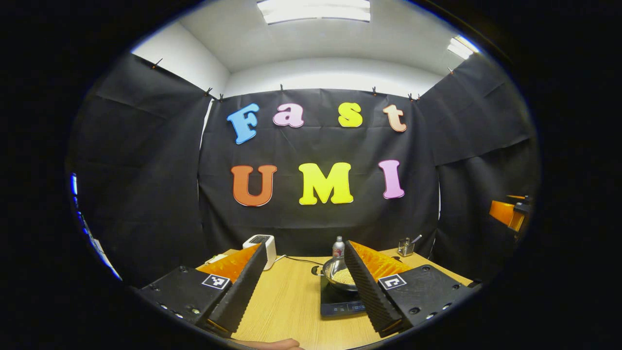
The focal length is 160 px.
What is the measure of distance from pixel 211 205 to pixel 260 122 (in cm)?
75.0

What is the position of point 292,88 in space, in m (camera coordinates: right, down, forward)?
(-0.148, -0.891, 1.162)

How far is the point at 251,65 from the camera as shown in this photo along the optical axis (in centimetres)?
153.2

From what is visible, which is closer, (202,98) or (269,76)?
(202,98)

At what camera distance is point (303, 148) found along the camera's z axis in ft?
3.323

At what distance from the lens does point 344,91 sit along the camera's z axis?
1.110m

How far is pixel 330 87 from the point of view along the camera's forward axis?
3.890 ft

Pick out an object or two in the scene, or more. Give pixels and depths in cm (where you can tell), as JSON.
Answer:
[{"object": "wooden table", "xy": [286, 301]}, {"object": "bottle", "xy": [338, 246], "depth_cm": 62.5}, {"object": "metal pot", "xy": [336, 276], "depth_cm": 43.6}, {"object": "dark induction cooktop", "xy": [340, 305]}, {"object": "glass holder", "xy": [406, 247]}, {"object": "white toaster", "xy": [271, 250], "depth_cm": 66.2}]

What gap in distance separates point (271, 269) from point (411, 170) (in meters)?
1.092

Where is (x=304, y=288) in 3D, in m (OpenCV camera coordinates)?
(-0.017, 0.473, 0.446)

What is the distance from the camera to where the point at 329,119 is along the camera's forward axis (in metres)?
1.060

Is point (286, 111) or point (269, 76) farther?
point (269, 76)

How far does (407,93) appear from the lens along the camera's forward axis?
1.080 metres

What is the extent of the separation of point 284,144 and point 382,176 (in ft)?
2.279

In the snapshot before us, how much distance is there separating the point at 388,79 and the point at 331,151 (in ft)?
4.165

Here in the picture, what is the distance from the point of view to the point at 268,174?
966mm

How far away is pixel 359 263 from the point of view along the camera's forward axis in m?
0.101

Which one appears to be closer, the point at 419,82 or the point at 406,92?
the point at 406,92
